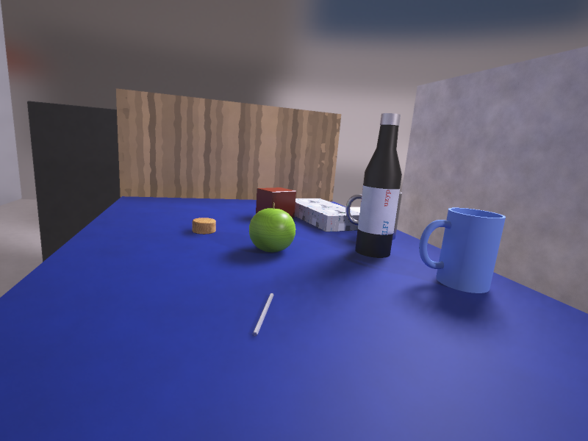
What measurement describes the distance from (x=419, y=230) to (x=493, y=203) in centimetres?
28.9

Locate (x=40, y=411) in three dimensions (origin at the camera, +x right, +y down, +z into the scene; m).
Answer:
(-0.155, 0.117, 0.201)

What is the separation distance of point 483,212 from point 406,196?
705 millimetres

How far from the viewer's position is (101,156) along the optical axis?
1.679 metres

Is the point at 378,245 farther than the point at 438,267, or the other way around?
the point at 378,245

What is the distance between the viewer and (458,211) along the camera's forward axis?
472 mm

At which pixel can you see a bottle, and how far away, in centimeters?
(380, 192), 52.2 centimeters

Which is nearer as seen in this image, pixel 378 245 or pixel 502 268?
pixel 378 245

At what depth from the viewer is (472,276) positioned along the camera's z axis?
42.7 centimetres

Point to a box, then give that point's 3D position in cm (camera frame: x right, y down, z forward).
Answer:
(325,214), at (6.6, -1.2, 69.0)

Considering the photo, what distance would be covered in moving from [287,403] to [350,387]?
0.051m

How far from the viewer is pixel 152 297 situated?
353 millimetres

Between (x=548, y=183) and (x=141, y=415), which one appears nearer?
(x=141, y=415)

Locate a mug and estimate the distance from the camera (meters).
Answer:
(466,248), 0.424 meters

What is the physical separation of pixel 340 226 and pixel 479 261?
1.033 feet

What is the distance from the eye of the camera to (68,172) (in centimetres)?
165.3

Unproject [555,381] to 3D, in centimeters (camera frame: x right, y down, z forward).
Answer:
(21.2, 13.1, 26.5)

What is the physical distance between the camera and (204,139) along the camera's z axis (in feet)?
3.190

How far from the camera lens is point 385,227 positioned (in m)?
0.534

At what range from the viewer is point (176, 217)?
2.327 ft
